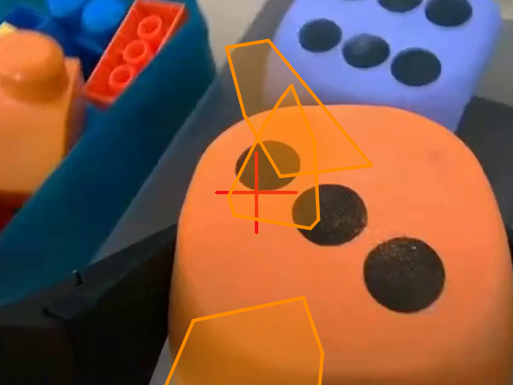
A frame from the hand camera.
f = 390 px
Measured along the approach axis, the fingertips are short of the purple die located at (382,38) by 5 cm.
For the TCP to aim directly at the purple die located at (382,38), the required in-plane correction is 2 cm right and 5 cm up.
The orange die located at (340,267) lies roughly 3 cm from the fingertips.
